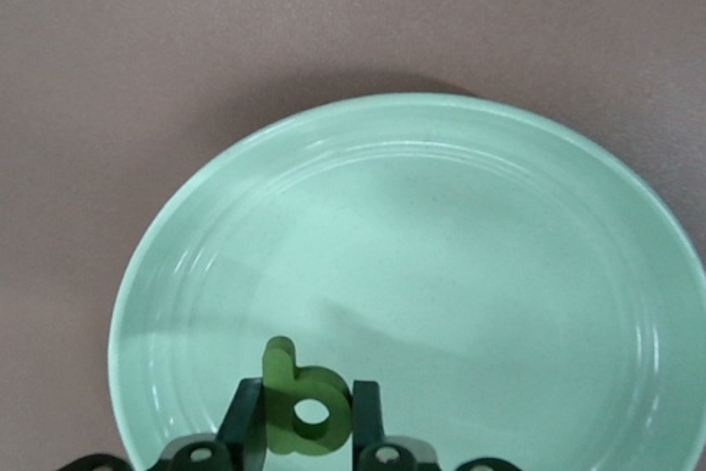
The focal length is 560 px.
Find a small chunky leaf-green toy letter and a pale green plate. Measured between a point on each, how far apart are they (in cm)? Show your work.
Small chunky leaf-green toy letter: at (290, 385), depth ≈ 15.3 cm
Pale green plate: at (451, 250), depth ≈ 19.2 cm
Offset in the image plane ≈ 6.2 cm
Depth offset = 19.2 − 15.3 = 3.9 cm
Straight-line distance = √(offset in the image plane² + depth offset²) = √(6.2² + 3.9²) = 7.3 cm
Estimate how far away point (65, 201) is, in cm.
19.8
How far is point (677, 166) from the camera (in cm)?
18.5
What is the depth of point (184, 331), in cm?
20.0
